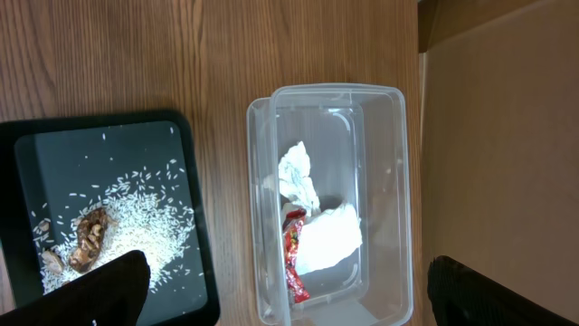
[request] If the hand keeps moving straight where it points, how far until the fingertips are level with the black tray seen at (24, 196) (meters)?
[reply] 0.190
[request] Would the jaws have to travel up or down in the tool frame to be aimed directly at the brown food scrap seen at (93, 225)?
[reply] down
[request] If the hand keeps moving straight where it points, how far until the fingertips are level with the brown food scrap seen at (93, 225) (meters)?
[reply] 0.186
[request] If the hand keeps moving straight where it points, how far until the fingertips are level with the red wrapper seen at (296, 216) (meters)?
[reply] 0.240
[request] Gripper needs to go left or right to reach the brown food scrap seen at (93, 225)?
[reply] left
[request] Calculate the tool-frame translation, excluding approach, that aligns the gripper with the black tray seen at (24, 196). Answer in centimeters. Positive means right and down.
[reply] [-28.2, 9.4]
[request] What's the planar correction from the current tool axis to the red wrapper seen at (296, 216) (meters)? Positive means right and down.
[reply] [0.007, 0.156]
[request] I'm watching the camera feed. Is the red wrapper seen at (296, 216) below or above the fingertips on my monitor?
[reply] above
